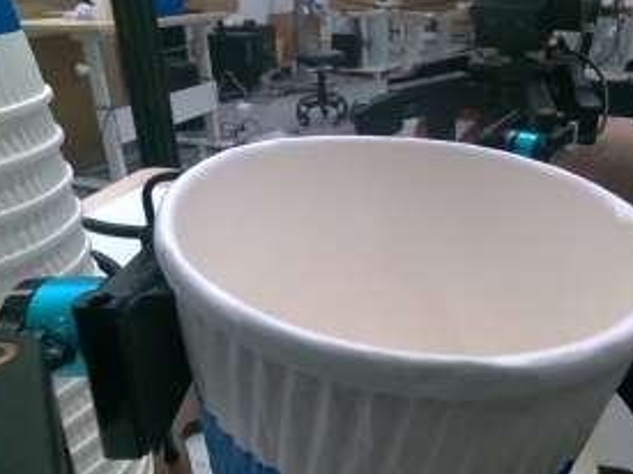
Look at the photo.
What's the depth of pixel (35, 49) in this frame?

Measured from the camera, pixel (35, 49) is 236 centimeters away.

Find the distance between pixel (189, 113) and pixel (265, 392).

The 3D distance between pixel (189, 113) and pixel (265, 392) comes to 271 centimeters.

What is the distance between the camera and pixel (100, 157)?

The distance between the lens and pixel (100, 157) is 274 centimeters.

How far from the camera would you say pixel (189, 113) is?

The camera's distance to pixel (189, 113) comes out to 261 centimeters.

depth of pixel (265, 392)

Measured from the camera, pixel (265, 392) is 6 centimeters away.

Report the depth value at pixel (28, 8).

Pixel (28, 8) appears at a camera distance of 273 centimeters.

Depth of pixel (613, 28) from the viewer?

Pixel (613, 28) is at a depth of 253 centimeters.

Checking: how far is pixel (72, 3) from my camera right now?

In this image, the depth of pixel (72, 3) is roughly 290 centimeters.

